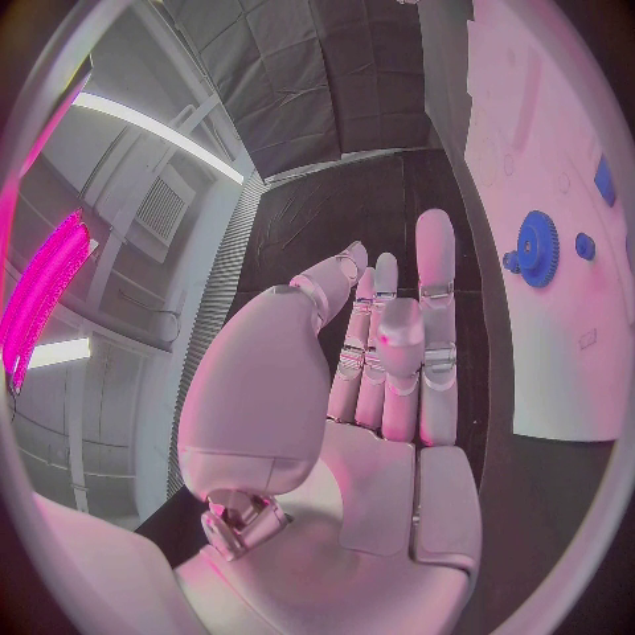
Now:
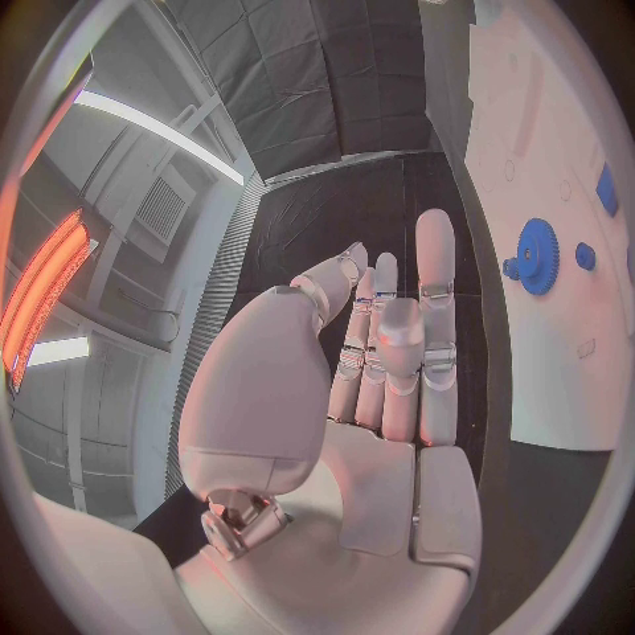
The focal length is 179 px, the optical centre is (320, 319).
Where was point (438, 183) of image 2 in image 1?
[438, 180]
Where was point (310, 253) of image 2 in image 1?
[310, 251]
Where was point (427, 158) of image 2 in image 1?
[427, 154]
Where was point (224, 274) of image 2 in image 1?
[224, 273]
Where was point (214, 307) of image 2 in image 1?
[215, 307]
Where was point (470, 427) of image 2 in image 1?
[471, 425]
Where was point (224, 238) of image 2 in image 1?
[224, 238]
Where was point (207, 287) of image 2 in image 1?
[207, 287]
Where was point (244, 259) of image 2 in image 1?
[244, 259]
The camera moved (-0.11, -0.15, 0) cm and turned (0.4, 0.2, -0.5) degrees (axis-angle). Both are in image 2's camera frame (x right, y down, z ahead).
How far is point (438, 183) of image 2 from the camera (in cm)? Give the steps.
In image 1: (438, 180)
Lens distortion: too large to triangulate
Estimated depth ~ 79.6 cm
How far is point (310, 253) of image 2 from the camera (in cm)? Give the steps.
In image 1: (310, 251)
Lens distortion: too large to triangulate
Estimated depth ~ 91.6 cm
